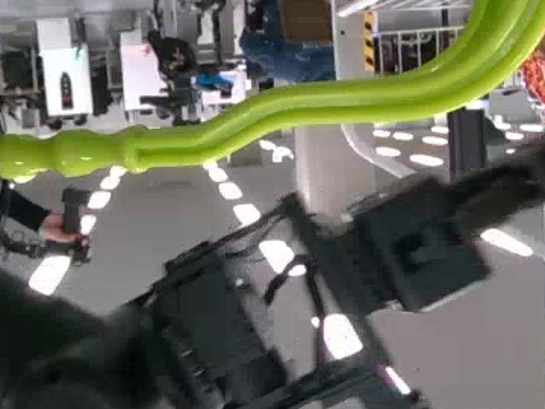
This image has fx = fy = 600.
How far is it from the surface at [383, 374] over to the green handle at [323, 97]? approx 167 millimetres
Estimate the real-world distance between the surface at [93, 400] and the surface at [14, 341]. Around 70 millimetres.
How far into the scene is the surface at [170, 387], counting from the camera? The surface at [170, 387] sits about 308 millimetres away.
